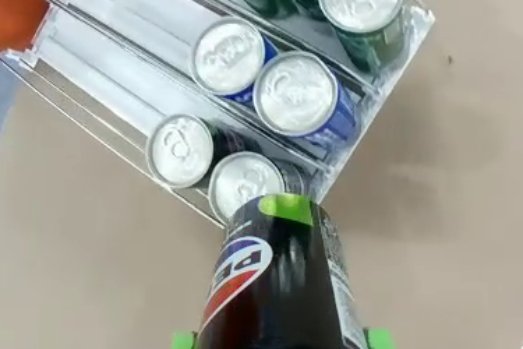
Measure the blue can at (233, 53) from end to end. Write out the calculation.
Actual size ≈ 5.1 cm
Opposite edges: (213, 94), (249, 23)
Apparent size = √((249 − 213)² + (94 − 23)²) = 80 px
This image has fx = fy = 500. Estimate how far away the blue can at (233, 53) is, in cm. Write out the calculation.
Depth = focal length × actual size ÷ apparent size = 500 × 5.1 ÷ 80 = 31.9 cm
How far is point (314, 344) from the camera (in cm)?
10.9
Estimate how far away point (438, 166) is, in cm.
41.6
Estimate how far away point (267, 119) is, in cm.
30.4
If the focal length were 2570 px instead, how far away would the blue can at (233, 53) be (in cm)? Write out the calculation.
Depth = focal length × actual size ÷ apparent size = 2570 × 5.1 ÷ 80 = 163.8 cm
